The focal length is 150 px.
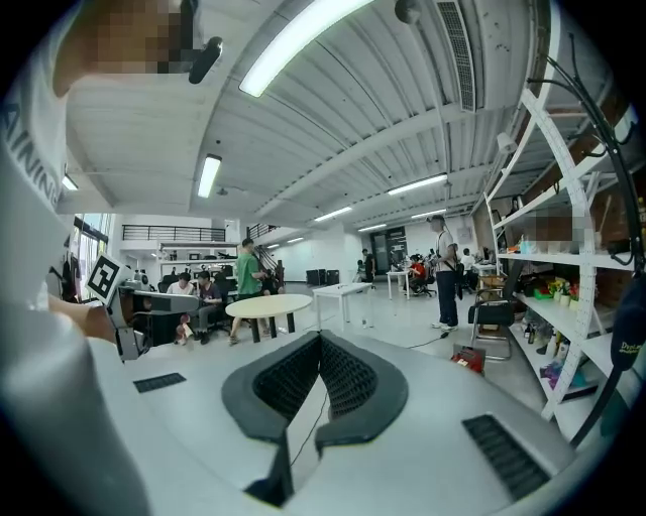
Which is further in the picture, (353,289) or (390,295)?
(390,295)

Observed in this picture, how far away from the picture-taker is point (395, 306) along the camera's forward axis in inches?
132.64

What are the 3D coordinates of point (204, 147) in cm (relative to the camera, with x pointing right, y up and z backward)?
(-168.5, 156.4, -163.5)

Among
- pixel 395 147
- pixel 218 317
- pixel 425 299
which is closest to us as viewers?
pixel 395 147

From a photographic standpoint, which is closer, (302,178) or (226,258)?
(302,178)

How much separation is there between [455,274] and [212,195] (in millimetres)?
4924

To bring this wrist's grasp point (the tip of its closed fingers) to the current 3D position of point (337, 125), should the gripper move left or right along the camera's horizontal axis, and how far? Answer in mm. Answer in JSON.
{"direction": "right", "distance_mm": 250}

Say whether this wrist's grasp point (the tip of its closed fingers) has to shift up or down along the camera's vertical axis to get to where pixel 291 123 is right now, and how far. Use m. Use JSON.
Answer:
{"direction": "up", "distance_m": 1.750}

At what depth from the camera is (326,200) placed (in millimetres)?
4162

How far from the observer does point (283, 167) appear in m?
2.549

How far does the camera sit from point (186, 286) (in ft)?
7.247

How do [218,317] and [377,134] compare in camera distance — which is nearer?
[377,134]

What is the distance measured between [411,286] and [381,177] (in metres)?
2.977

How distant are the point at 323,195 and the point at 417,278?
3.455 metres

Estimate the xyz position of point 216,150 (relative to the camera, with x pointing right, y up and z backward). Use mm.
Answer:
(-1557, 1569, -1776)

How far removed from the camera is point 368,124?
1.671 metres

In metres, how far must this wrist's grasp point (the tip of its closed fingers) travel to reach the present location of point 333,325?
2.967

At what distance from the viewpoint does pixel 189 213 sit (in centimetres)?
317.6

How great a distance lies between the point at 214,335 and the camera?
91.48 inches

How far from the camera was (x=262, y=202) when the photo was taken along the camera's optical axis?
384.9 cm

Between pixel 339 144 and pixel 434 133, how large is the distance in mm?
1539

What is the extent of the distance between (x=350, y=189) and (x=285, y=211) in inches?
85.12

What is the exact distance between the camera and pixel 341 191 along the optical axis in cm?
371.3

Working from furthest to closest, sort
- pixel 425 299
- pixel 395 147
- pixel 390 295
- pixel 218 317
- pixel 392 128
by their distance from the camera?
pixel 390 295 > pixel 425 299 > pixel 218 317 > pixel 395 147 > pixel 392 128

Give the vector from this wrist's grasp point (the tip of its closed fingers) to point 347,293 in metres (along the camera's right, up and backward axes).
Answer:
(0.390, -0.489, -1.928)

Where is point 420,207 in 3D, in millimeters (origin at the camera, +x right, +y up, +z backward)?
(3654, 1722, -4829)

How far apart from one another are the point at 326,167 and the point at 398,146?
50.85 inches
